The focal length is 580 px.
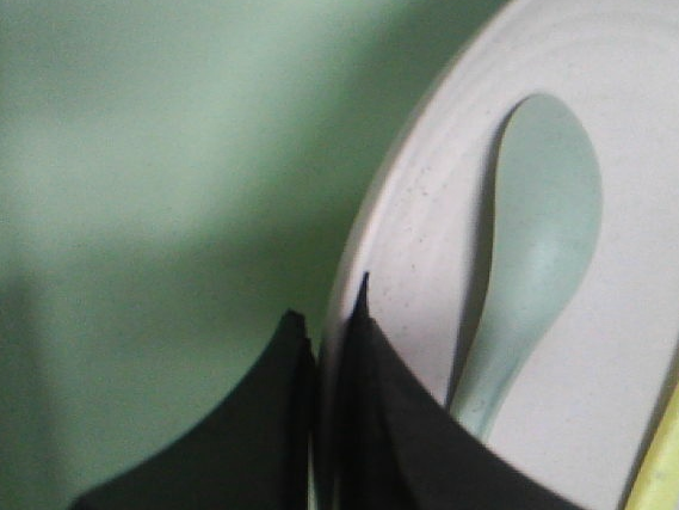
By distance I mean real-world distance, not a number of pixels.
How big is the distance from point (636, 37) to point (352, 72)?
0.084 metres

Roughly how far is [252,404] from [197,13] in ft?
0.399

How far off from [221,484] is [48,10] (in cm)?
13.1

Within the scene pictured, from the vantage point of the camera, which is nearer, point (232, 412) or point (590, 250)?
point (232, 412)

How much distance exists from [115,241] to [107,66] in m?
0.045

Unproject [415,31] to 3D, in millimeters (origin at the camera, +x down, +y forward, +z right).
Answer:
(-77, 199, 26)

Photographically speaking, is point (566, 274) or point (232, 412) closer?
point (232, 412)

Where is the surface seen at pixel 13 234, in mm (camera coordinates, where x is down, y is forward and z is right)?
(-5, 135, -75)

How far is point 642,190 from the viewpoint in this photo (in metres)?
0.195

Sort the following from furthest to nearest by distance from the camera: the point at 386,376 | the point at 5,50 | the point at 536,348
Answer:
the point at 536,348
the point at 5,50
the point at 386,376

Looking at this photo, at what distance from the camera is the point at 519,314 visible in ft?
0.563

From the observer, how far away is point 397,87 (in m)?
0.195

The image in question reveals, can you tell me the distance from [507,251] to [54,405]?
0.405ft

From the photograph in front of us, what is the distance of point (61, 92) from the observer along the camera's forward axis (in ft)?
0.471

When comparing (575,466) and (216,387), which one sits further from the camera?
(575,466)

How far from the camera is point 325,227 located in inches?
7.05

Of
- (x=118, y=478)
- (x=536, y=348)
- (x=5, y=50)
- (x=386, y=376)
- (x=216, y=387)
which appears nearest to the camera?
(x=118, y=478)

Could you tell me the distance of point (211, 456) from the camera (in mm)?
68

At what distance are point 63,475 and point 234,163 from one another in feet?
0.290

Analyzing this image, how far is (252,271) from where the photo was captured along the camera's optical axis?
0.167 metres

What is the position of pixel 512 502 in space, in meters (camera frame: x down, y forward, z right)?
(0.025, 0.062, 0.018)

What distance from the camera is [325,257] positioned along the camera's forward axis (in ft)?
0.586

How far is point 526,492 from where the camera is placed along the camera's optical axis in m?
0.065
